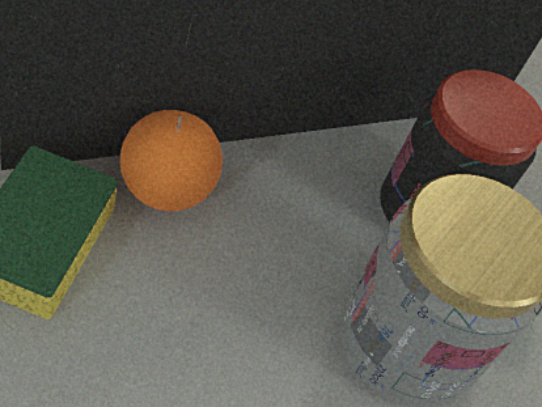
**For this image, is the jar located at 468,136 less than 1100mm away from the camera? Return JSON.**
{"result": true}

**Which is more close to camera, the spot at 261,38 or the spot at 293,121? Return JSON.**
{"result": "spot at 261,38"}

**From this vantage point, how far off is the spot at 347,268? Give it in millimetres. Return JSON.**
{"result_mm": 550}

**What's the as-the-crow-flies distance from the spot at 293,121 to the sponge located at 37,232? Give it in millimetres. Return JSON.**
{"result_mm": 206}

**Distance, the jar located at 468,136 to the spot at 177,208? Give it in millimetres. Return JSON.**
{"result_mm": 177}

